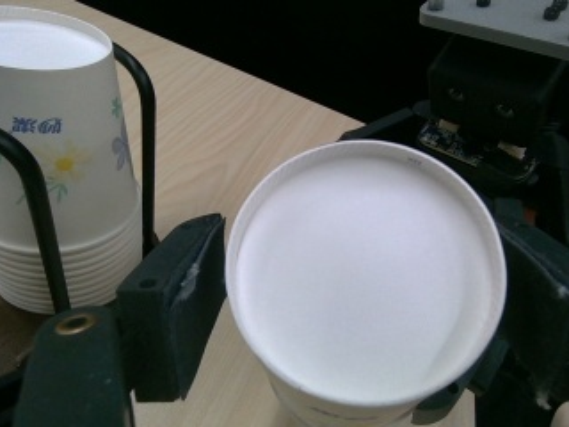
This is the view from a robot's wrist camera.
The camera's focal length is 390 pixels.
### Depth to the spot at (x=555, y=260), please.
6.8 centimeters

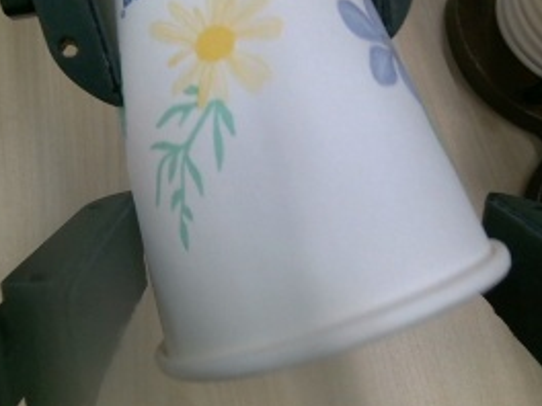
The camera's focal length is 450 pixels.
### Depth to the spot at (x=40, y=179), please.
17.5 centimeters

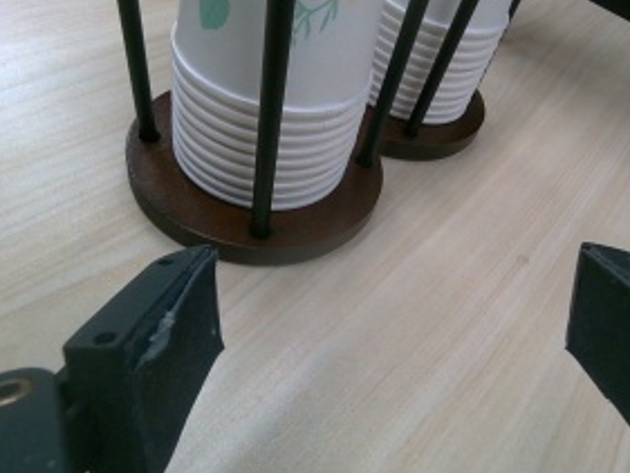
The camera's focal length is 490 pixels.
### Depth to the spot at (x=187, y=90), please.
16.4 centimeters

